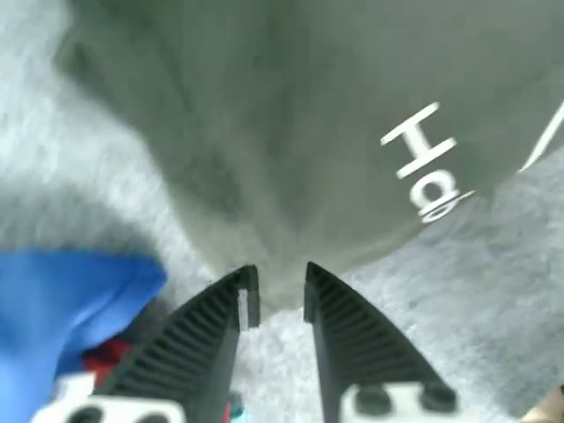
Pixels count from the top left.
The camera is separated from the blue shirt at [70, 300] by 131 millimeters.
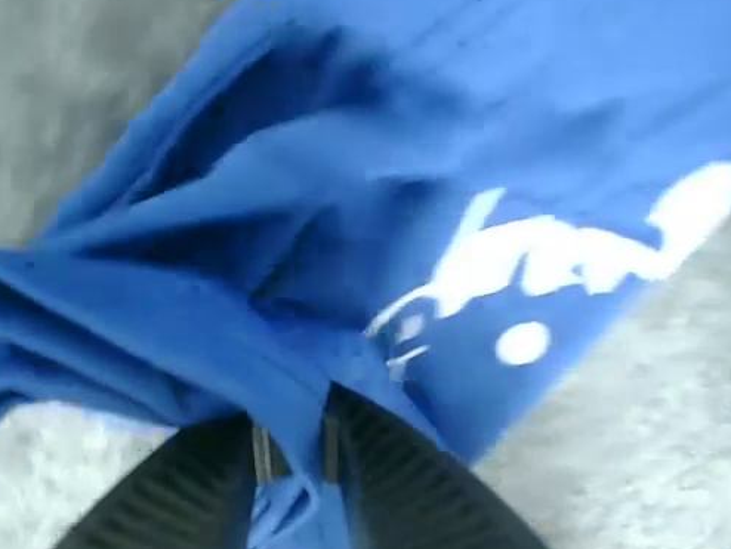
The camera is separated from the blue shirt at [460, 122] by 145 millimeters.
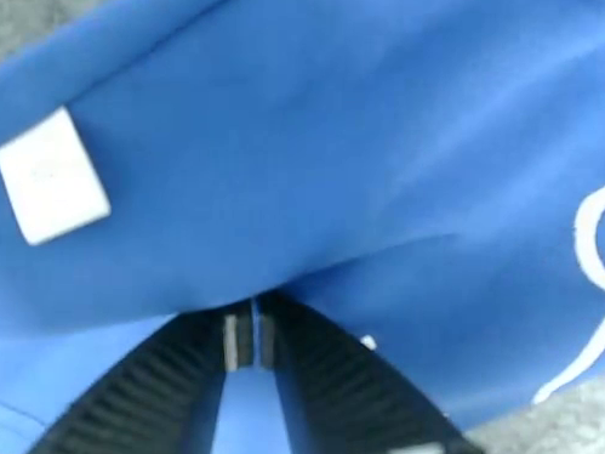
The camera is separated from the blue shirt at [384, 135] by 104 millimeters.
